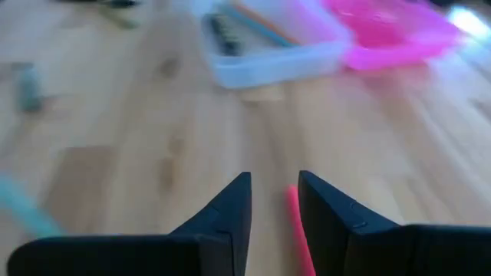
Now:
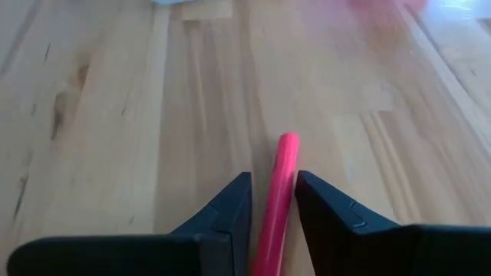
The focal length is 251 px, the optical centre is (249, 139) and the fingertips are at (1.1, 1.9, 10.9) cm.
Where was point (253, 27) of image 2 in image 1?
[299, 107]
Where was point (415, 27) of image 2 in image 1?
[423, 109]
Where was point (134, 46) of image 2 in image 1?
[213, 122]
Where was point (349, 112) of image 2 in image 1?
[379, 175]
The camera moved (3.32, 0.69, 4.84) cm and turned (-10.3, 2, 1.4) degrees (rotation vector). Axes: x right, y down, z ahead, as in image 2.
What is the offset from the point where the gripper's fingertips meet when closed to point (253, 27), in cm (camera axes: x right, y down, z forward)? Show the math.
Match in image 1: (299, 107)
Lens distortion: small
Without the rotation = (299, 107) rotated by (10.3, -2, -1.4) degrees = (290, 59)
Parallax in x = 290 − 253 = 37 px
Pixels from centre = 290 − 249 = 41 px
Depth = (focal length × move right − pixels from centre × move ahead) / parallax = (251 × 3.32 − 41 × 4.84) / 37 = (833.32 − 198.44) / 37 = 634.88 / 37 = 17.2 cm
Right of the camera = (x − centre x) × depth / focal length = (253 − 249) × 17.2 / 251 = 0.3 cm
Down from the camera = (y − centre y) × depth / focal length = (27 − 139) × 17.2 / 251 = -7.7 cm
From the fingertips = (right, down, depth) − fingertips = (0.3, -7.7, 17.2) − (1.1, 1.9, 10.9) = (-0.8, -9.6, 6.3) cm
Between the fingers? no
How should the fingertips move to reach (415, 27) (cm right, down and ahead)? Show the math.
Match in image 1: (423, 109)
Lens distortion: small
Without the rotation = (423, 109) rotated by (10.3, -2, -1.4) degrees = (416, 59)
Parallax in y = 59 − 27 = 32 px
Pixels from centre = 59 − 139 = -80 px
Depth = (focal length × move down − pixels from centre × move ahead) / parallax = (251 × 0.69 − (-80) × 4.84) / 32 = (173.19 − (-387.2)) / 32 = 560.39 / 32 = 17.5 cm
Right of the camera ≈ 11.7 cm
Down from the camera ≈ -7.9 cm
From the fingertips = (right, down, depth) − fingertips = (11.7, -7.9, 17.5) − (1.1, 1.9, 10.9) = (10.6, -9.8, 6.6) cm
Between the fingers? no
